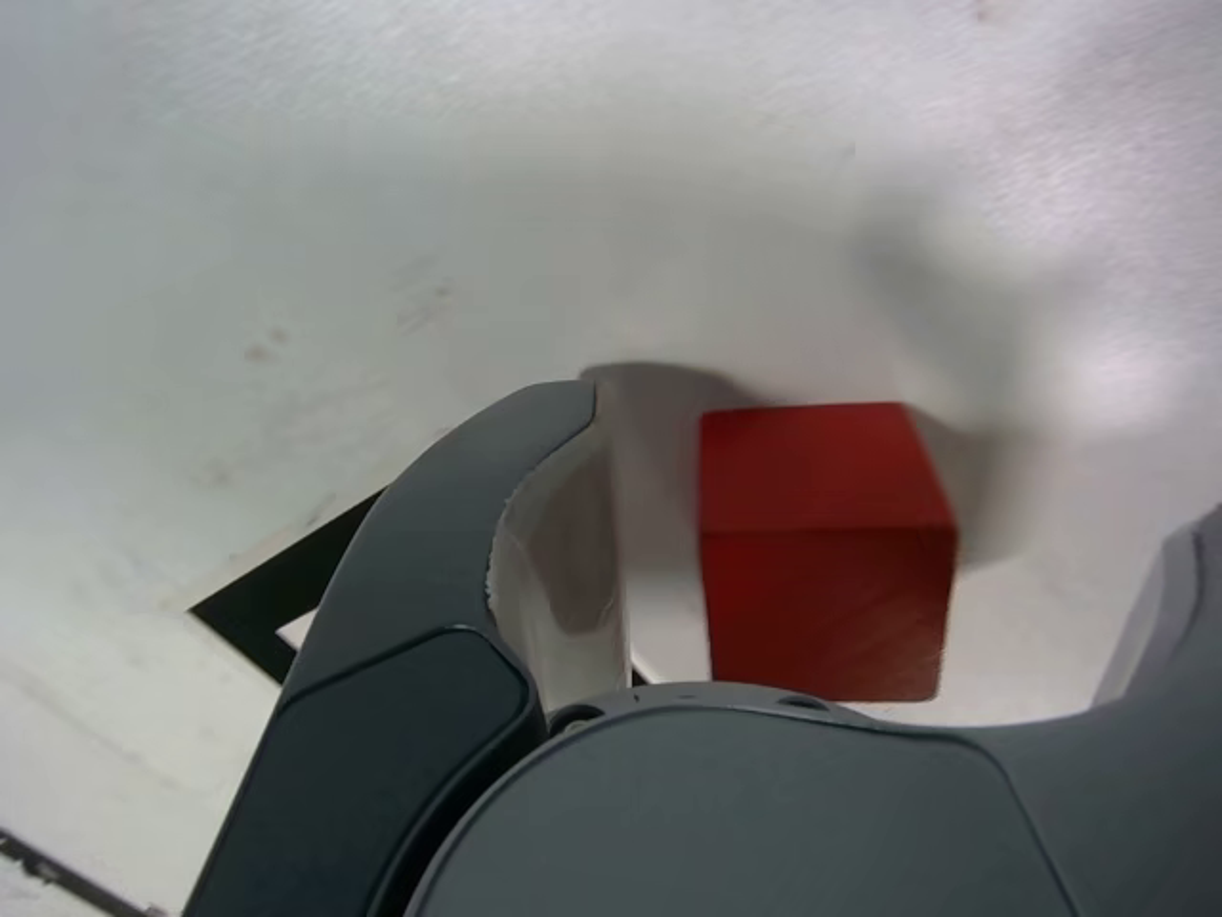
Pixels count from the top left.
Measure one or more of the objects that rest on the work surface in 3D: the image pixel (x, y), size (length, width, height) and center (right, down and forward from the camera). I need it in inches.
red cube: [829, 533], [1.5, 1.5, 1.7], [1.5, 0.6, 5.5] in

